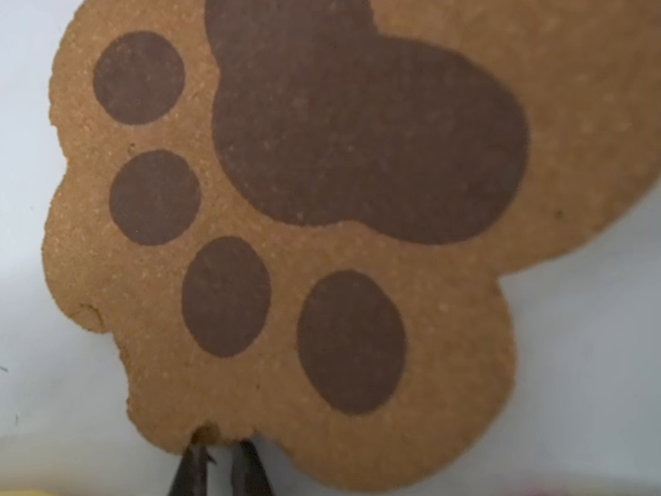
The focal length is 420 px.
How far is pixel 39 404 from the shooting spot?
4.29 inches

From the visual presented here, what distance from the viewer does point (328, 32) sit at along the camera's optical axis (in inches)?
3.11

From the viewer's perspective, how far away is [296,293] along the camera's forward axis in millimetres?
85

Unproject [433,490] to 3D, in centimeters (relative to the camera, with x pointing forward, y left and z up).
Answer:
(9.0, -1.8, -4.2)

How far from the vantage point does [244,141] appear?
0.084 m

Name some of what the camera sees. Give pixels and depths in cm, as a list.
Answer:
- paw coaster [346,196]: 8.2 cm

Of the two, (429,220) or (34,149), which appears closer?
(429,220)

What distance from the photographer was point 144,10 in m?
0.085

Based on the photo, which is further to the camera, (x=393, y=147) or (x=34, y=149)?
(x=34, y=149)

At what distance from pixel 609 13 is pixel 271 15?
5.2 centimetres

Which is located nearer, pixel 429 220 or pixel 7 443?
pixel 429 220

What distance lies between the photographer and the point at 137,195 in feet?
0.290

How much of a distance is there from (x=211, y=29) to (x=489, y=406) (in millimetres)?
84

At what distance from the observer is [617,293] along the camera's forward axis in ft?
0.268

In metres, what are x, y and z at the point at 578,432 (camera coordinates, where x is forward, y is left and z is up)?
(0.085, -0.038, -0.028)

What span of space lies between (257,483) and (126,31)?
93 millimetres

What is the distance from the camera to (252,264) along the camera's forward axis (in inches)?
3.37
